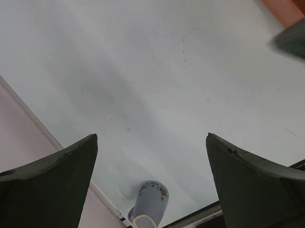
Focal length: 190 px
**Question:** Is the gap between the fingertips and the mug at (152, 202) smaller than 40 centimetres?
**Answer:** yep

